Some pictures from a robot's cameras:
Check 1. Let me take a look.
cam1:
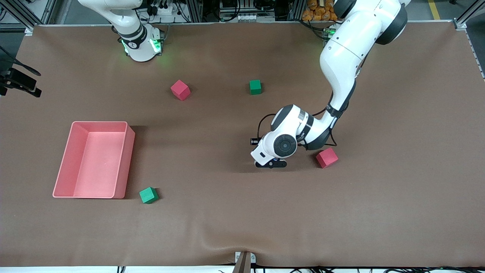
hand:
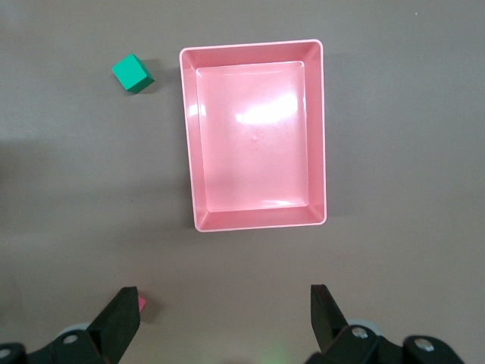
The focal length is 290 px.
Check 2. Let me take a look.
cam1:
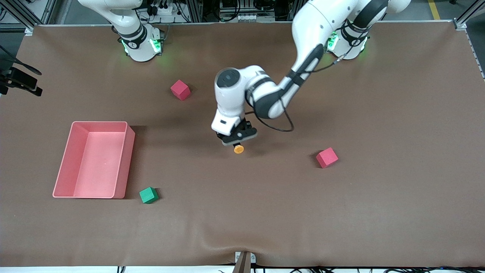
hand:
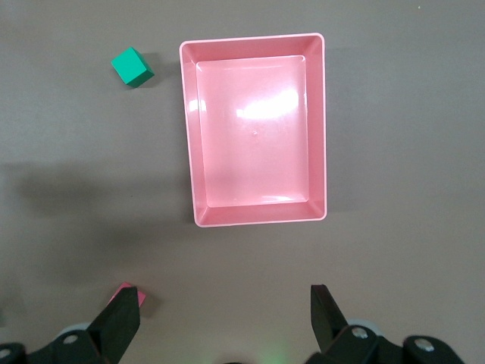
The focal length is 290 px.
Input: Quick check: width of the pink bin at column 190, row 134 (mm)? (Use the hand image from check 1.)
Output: 244 millimeters or so.
